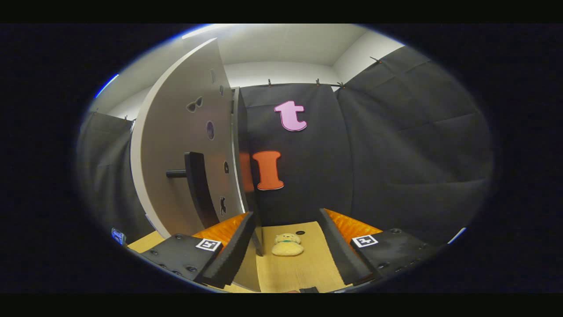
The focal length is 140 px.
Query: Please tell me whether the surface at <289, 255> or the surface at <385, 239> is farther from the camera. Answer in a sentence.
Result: That would be the surface at <289, 255>.
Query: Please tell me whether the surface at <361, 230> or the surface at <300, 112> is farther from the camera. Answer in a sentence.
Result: That would be the surface at <300, 112>.
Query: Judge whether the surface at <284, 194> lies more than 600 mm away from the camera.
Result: Yes.
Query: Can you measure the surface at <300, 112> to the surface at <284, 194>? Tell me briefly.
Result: Estimated: 618 mm.
